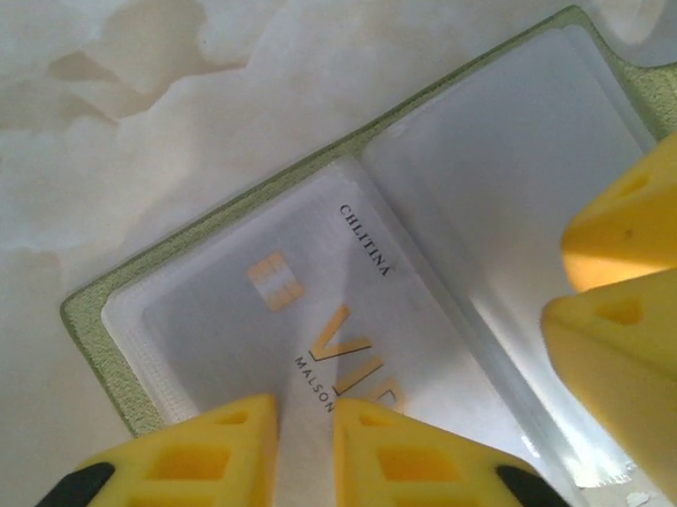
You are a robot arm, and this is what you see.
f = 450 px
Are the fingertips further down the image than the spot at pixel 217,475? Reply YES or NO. NO
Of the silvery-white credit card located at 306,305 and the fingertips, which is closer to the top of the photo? the silvery-white credit card located at 306,305
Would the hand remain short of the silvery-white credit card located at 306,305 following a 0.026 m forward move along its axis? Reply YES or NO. NO
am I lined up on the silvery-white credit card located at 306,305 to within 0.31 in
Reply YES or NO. NO
